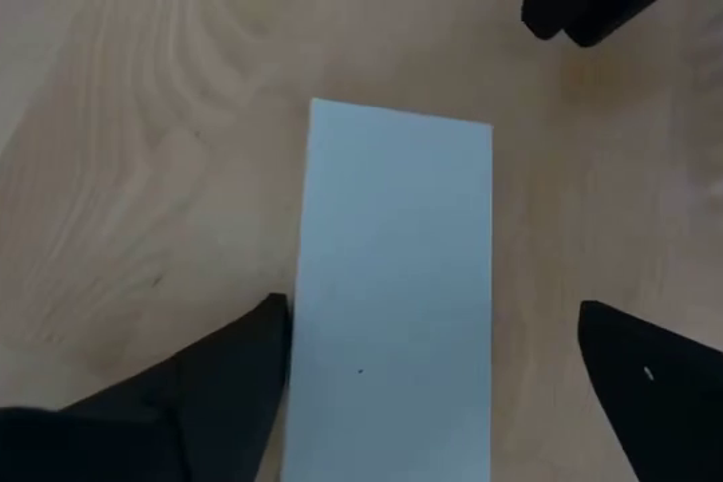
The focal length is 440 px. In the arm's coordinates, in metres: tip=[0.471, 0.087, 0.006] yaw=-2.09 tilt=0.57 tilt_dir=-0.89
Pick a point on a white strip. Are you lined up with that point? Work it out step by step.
White strip: at (391, 348)
Going straight down, the gripper lands at: (428, 316)
Error right in the picture ≈ -0.009 m
Error up in the picture ≈ -0.008 m
Picture right, in the arm's axes = (cos(yaw), sin(yaw)) = (cos(-2.09), sin(-2.09)) = (-0.496, -0.868)
Picture up, in the arm's axes = (-sin(yaw), cos(yaw)) = (0.868, -0.496)
Move = error right × picture right + error up × picture up = -0.009 × (-0.496, -0.868) + (-0.008) × (0.868, -0.496) = (-0.002, 0.012) m
New position = tip + move = (0.471, 0.087) + (-0.002, 0.012) = (0.469, 0.099) m
Distance to move = √((-0.002)² + 0.012²) = 0.012 m
Lined up (within 0.02 m)? 0.012 < 0.02, so yes
